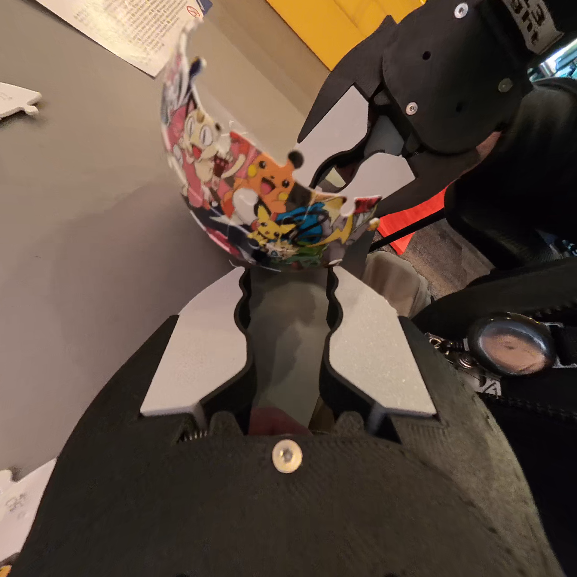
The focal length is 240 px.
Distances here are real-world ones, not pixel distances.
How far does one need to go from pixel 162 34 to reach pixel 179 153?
20.4 centimetres

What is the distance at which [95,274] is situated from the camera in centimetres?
12.4

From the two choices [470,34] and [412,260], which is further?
[412,260]

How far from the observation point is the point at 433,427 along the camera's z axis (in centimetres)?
5.8

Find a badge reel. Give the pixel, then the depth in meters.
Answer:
(512,346), 0.115 meters

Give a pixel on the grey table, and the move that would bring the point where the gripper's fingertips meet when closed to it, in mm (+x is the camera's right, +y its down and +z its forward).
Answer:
(78, 218), offset (-112, -27, -15)

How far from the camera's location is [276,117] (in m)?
0.236

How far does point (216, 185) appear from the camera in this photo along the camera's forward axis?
0.275 feet

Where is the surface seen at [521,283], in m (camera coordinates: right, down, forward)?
(0.172, -0.004, 0.178)

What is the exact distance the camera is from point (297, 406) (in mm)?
152

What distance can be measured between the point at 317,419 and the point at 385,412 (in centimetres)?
12.0

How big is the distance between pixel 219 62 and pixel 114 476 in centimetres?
30.3

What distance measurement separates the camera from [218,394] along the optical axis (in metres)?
0.065

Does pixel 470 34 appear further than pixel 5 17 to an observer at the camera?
No

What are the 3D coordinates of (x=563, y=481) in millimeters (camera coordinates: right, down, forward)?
(122, 86, 107)

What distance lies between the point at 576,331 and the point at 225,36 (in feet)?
1.177

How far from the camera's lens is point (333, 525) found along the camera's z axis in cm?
4.0

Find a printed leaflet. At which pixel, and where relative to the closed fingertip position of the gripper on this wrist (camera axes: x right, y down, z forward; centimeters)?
[125,28], offset (-12.3, -18.6, 4.0)

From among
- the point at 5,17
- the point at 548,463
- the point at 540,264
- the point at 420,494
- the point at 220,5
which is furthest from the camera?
the point at 220,5

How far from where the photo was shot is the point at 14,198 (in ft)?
0.387
